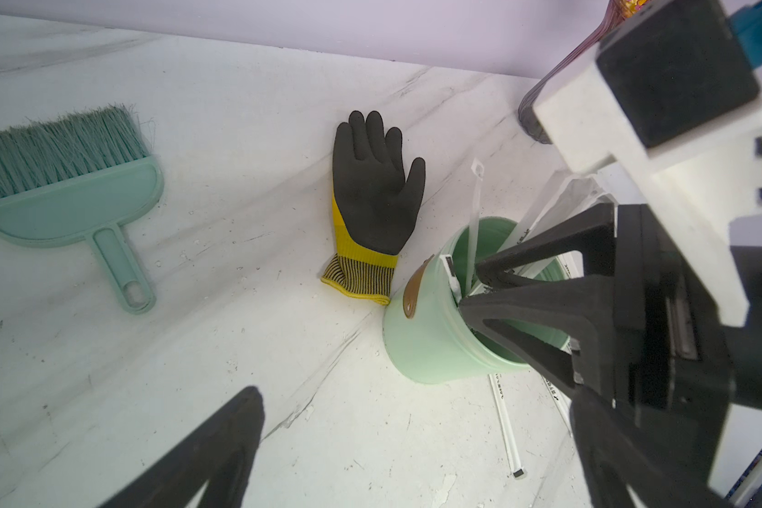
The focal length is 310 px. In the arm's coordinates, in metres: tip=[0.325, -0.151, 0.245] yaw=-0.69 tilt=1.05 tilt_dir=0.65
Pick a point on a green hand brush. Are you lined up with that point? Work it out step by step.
Green hand brush: pixel (69, 181)
Where the gripper would land if lowered straight down: (327, 417)
Error right in the image: about -0.247 m
Error up in the image: about 0.164 m
Image right, in the arm's axes = (cos(yaw), sin(yaw)) = (cos(-0.69), sin(-0.69)) = (0.771, -0.637)
Image up, in the arm's axes = (-sin(yaw), cos(yaw)) = (0.637, 0.771)
Move = error right * image right + error up * image up = -0.247 * (0.771, -0.637) + 0.164 * (0.637, 0.771) = (-0.086, 0.284) m
New position = tip + move = (0.325, -0.151) + (-0.086, 0.284) = (0.239, 0.133) m
Distance to move = sqrt((-0.086)^2 + 0.284^2) = 0.297 m
Lined up (within 0.02 m)? 0.297 >= 0.02, so no
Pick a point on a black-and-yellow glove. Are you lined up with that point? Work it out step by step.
Black-and-yellow glove: pixel (374, 196)
Where the gripper would land if lowered straight down: (327, 417)
Error right in the image: about 0.019 m
Error up in the image: about 0.217 m
Image right, in the arm's axes = (cos(yaw), sin(yaw)) = (cos(-0.69), sin(-0.69)) = (0.771, -0.637)
Image up, in the arm's axes = (-sin(yaw), cos(yaw)) = (0.637, 0.771)
Move = error right * image right + error up * image up = 0.019 * (0.771, -0.637) + 0.217 * (0.637, 0.771) = (0.153, 0.155) m
New position = tip + move = (0.325, -0.151) + (0.153, 0.155) = (0.478, 0.004) m
Distance to move = sqrt(0.153^2 + 0.155^2) = 0.218 m
Lined up (within 0.02 m)? 0.218 >= 0.02, so no
